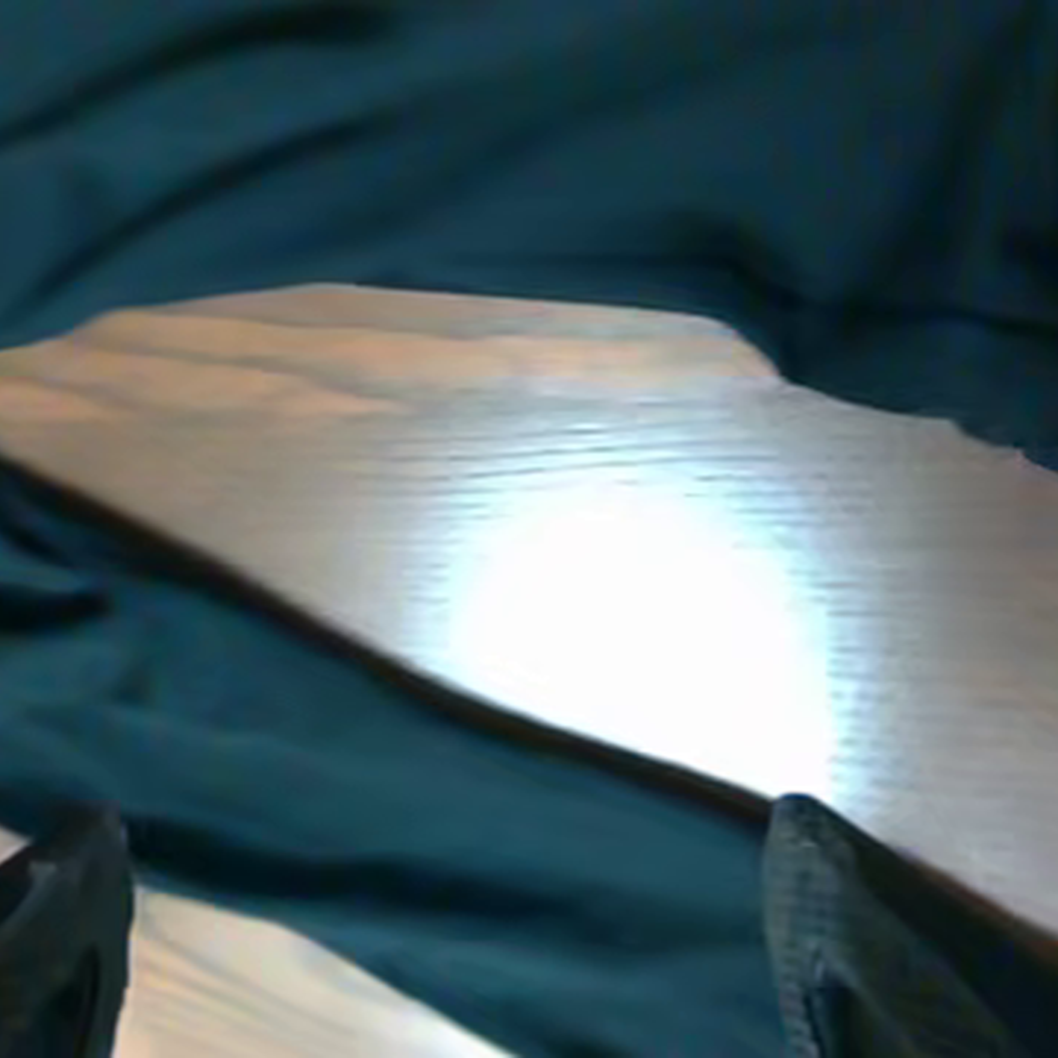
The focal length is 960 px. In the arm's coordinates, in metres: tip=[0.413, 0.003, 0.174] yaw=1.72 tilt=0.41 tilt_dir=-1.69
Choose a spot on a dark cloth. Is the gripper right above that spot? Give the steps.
Dark cloth: at (1027, 221)
Spot straight below the gripper: (709, 453)
Offset right in the picture ≈ 0.065 m
Offset up in the picture ≈ 0.061 m
Picture right, in the arm's axes = (cos(yaw), sin(yaw)) = (cos(1.72), sin(1.72)) = (-0.149, 0.989)
Picture up, in the arm's axes = (-sin(yaw), cos(yaw)) = (-0.989, -0.149)
Move = offset right * picture right + offset up * picture up = 0.065 * (-0.149, 0.989) + 0.061 * (-0.989, -0.149) = (-0.070, 0.055) m
New position = tip + move = (0.413, 0.003) + (-0.070, 0.055) = (0.343, 0.058) m
Distance to move = sqrt((-0.070)^2 + 0.055^2) = 0.089 m
Lined up (within 0.02 m)? 0.089 >= 0.02, so no
